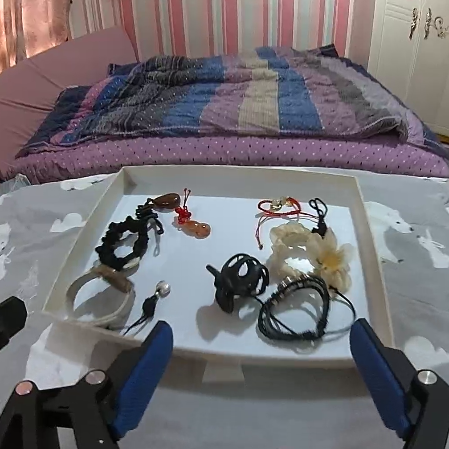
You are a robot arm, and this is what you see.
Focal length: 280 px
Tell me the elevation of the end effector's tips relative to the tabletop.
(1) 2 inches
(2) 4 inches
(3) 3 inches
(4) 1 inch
(2) 4 inches
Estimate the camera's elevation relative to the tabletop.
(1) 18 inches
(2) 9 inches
(2) 9 inches
